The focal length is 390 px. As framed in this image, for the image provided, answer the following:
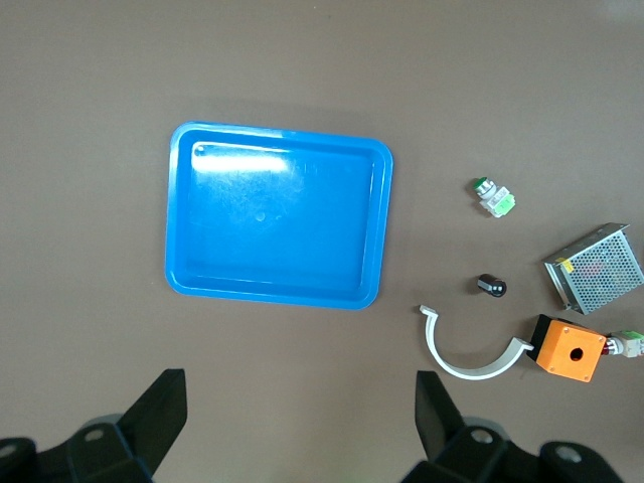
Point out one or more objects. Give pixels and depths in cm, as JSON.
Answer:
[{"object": "capacitor", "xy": [492, 285], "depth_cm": 59.9}]

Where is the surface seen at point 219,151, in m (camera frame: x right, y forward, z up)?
(-0.164, 0.605, 0.147)

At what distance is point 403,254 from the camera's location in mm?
635

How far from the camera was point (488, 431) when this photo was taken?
0.11 meters

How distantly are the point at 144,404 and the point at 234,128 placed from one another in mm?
515

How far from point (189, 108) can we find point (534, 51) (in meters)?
0.54

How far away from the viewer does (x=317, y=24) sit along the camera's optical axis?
1.913 feet

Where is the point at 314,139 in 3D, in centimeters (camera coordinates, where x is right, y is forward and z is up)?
(-1.6, 58.4, 15.9)

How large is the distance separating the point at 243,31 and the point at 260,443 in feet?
2.20

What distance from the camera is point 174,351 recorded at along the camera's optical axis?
2.123 feet

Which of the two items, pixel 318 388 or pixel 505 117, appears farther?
pixel 318 388

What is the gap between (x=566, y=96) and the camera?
60.6cm

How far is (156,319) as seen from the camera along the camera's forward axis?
0.64m

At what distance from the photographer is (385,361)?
0.66 meters

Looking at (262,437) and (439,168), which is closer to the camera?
(439,168)

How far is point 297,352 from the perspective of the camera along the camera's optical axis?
65.3 centimetres

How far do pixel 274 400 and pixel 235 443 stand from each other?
0.340ft
